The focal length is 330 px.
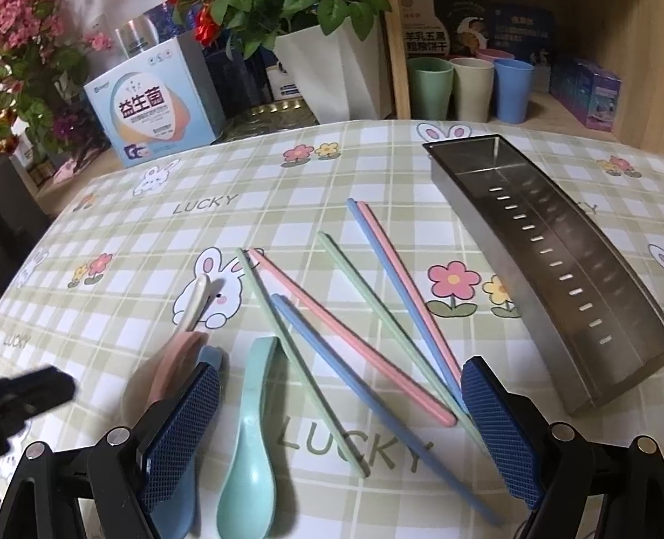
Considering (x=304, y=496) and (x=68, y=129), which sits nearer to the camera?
(x=304, y=496)

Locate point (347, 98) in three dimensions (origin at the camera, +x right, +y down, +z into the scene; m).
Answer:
(0.021, -0.250, 0.440)

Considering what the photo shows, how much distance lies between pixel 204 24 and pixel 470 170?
0.401 meters

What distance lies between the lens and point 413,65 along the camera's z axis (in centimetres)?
42.9

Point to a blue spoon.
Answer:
(180, 503)

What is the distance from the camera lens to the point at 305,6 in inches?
11.52

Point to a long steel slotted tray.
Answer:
[629, 352]

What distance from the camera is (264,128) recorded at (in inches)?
23.32

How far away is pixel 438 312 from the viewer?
9.11 inches

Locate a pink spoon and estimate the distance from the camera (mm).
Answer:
(176, 358), 223 mm

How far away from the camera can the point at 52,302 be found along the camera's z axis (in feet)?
1.091

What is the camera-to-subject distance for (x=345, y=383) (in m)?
0.208

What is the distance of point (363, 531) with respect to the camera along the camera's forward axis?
0.465 feet

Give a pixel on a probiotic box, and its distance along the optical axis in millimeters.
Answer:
(154,104), 536 millimeters

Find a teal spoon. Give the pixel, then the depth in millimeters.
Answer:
(249,460), 172 millimeters

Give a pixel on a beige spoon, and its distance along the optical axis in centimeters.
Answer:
(195, 304), 27.7 centimeters

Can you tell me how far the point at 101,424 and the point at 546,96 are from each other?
2.968ft

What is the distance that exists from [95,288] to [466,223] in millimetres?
412

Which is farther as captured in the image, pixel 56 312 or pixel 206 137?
pixel 206 137

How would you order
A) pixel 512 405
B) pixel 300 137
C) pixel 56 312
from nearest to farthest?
pixel 512 405 < pixel 56 312 < pixel 300 137

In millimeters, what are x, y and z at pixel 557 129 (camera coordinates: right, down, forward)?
(389, -248, 444)

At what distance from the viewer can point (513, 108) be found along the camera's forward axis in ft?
1.459

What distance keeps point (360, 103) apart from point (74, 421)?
1.738ft
